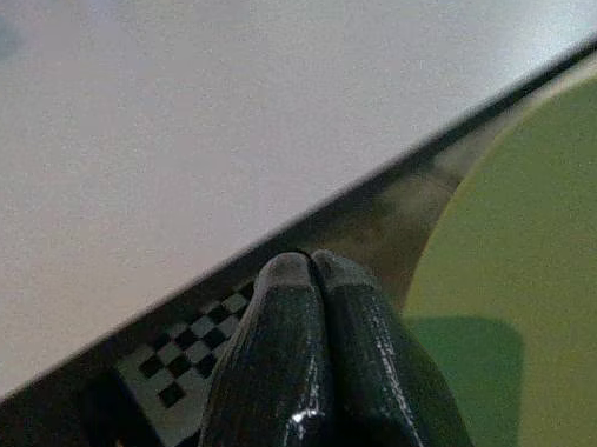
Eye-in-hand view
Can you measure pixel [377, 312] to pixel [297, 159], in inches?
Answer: Estimated: 6.5 in.
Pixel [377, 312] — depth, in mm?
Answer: Pixel [377, 312] sits about 72 mm away.
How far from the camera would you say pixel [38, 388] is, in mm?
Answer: Approximately 159 mm.
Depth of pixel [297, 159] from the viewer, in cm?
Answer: It's about 23.0 cm away.
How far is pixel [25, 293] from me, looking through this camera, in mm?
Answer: The depth is 185 mm.
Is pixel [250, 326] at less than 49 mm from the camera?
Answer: no
